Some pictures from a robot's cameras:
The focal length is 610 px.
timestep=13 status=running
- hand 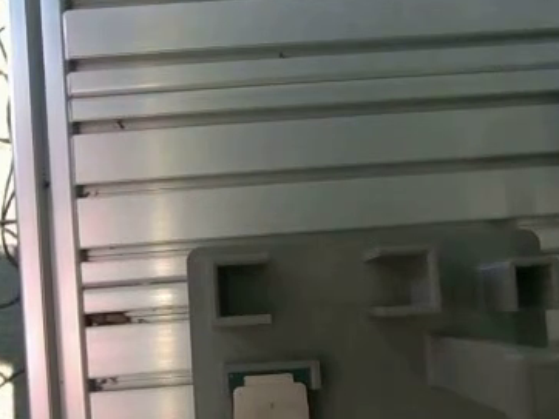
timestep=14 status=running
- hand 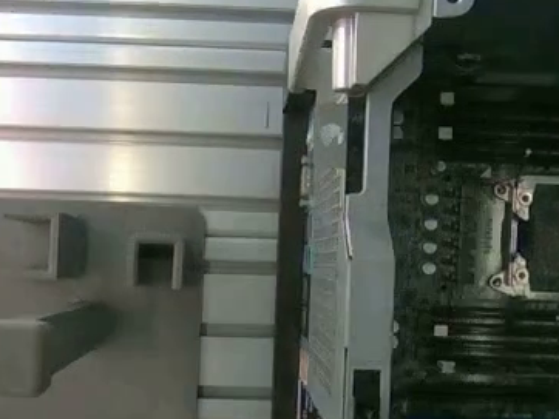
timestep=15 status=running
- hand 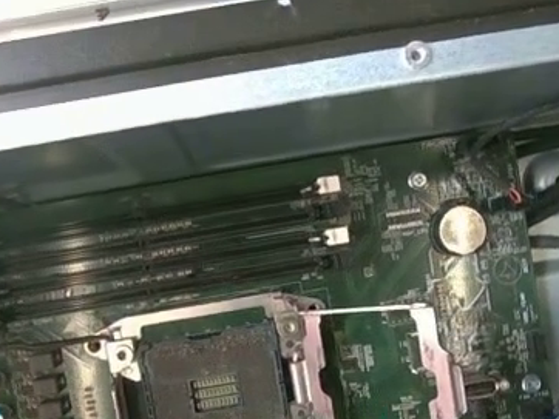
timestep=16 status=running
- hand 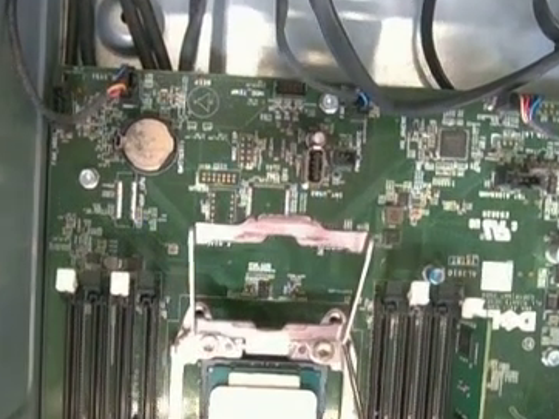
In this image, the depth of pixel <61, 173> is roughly 24.7 centimetres.
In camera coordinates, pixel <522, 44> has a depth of 27.5 centimetres.
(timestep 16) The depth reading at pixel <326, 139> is 24.4 centimetres.
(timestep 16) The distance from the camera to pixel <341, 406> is 25.0 centimetres.
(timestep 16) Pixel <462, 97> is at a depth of 24.9 centimetres.
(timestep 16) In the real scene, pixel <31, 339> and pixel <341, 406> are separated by 13.0 centimetres, point to point.
